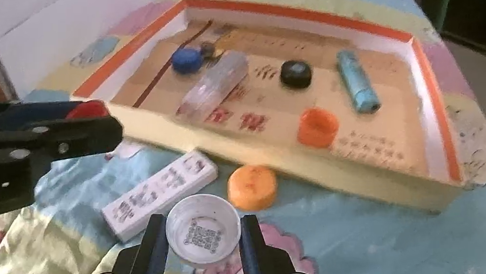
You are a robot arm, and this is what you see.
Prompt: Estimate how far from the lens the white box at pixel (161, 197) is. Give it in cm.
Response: 18.2cm

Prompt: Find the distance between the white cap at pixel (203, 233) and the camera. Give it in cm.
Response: 12.0cm

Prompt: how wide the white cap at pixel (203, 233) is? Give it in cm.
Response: 3.0cm

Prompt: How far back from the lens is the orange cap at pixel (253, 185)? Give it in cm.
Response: 17.9cm

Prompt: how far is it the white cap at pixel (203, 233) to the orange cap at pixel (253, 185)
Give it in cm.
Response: 6.8cm

